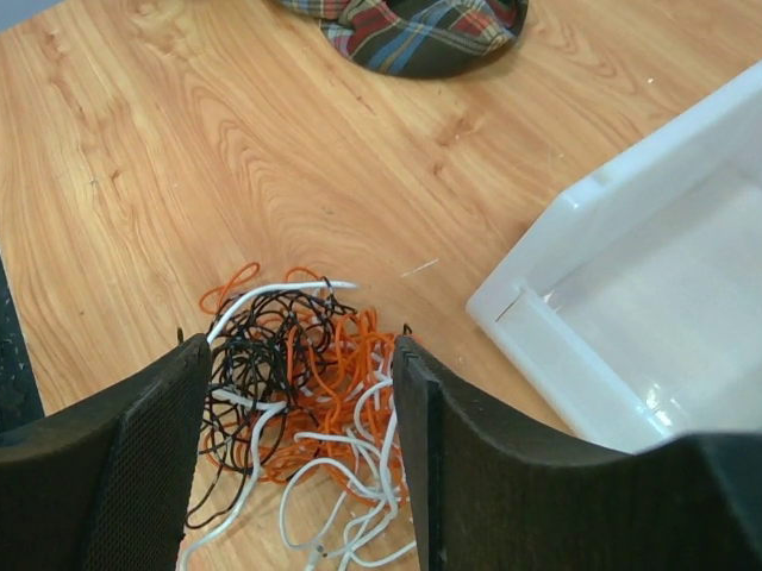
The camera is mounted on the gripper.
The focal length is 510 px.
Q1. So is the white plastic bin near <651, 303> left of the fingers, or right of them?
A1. Right

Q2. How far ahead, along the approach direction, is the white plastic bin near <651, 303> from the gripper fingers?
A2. 2.7 in

